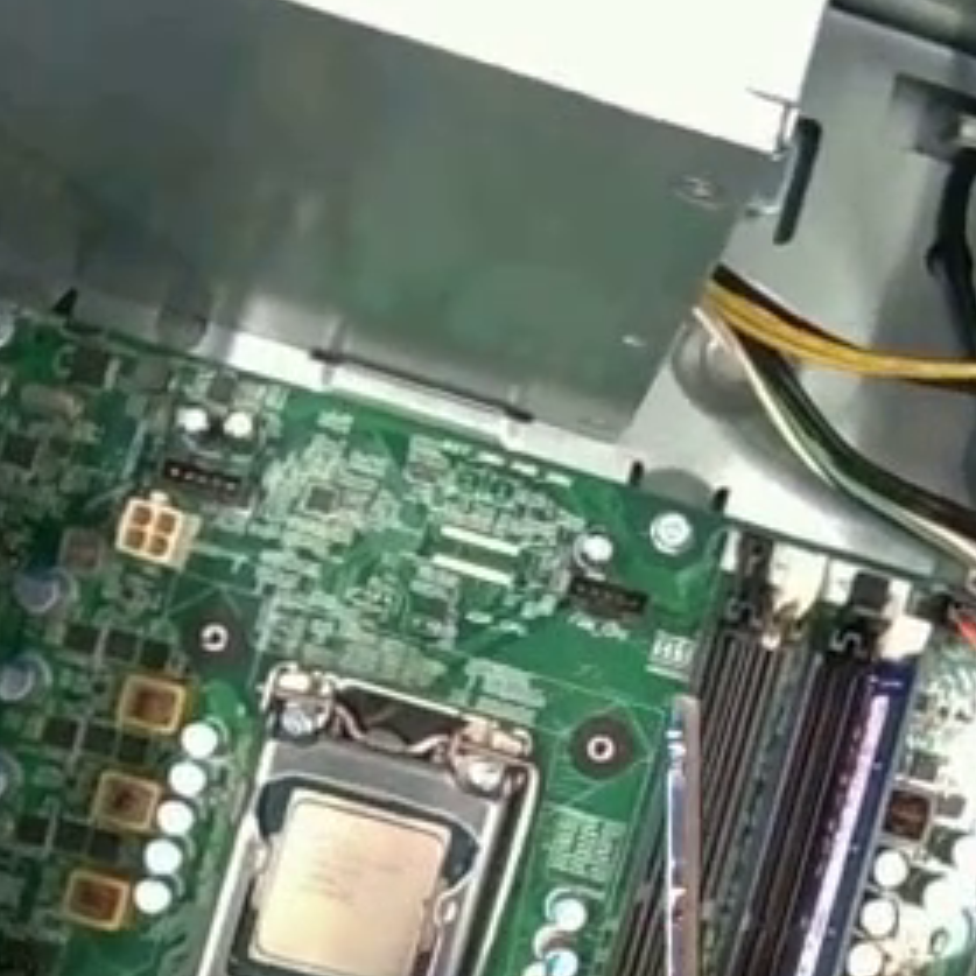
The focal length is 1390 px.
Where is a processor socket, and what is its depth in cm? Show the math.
Position in the image: (383, 823)
Edges: (237, 854), (499, 918)
Size in the image = √((499 − 237)² + (918 − 854)²) = 270 px
Actual size ≈ 4.9 cm
Depth = focal length × actual size / size in the image = 1390 × 4.9 / 270 = 25.2 cm
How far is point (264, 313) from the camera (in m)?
0.247
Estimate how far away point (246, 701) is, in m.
0.259
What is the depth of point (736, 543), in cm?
26.5
